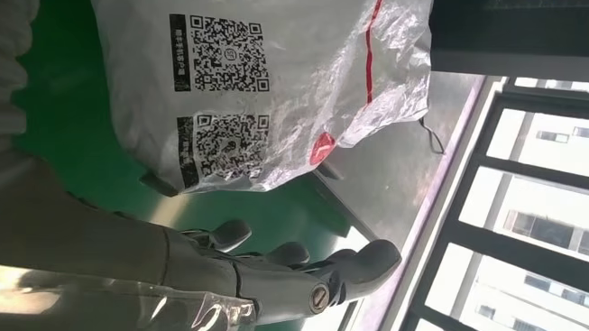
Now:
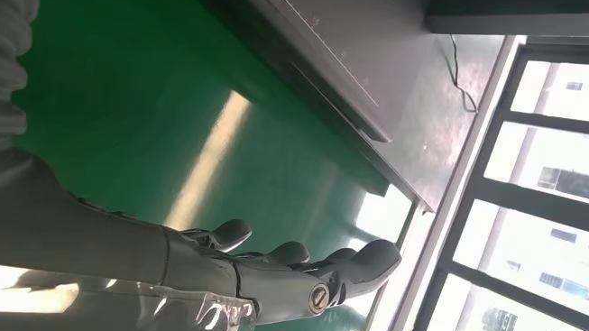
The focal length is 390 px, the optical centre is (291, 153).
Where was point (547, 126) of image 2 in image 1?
[522, 173]
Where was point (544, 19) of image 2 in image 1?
[505, 59]
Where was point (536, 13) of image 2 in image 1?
[497, 51]
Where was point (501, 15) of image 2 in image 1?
[462, 52]
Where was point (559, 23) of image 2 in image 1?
[521, 64]
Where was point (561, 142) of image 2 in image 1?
[535, 190]
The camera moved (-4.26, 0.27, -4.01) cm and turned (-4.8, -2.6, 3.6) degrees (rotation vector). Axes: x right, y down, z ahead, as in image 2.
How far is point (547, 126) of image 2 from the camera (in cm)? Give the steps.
In image 1: (522, 173)
Lens distortion: small
Corrected for the turn = (522, 173) rotated by (4.8, 2.6, -3.6) degrees = (547, 125)
Disparity in y = 125 - 126 = -1 px, too small to triangulate
Estimated depth ≈ 318.0 cm
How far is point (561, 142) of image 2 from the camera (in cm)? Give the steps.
In image 1: (535, 190)
Lens distortion: small
Corrected for the turn = (535, 190) rotated by (4.8, 2.6, -3.6) degrees = (560, 141)
Disparity in x = 560 - 561 = -1 px, too small to triangulate
Estimated depth ≈ 311.2 cm
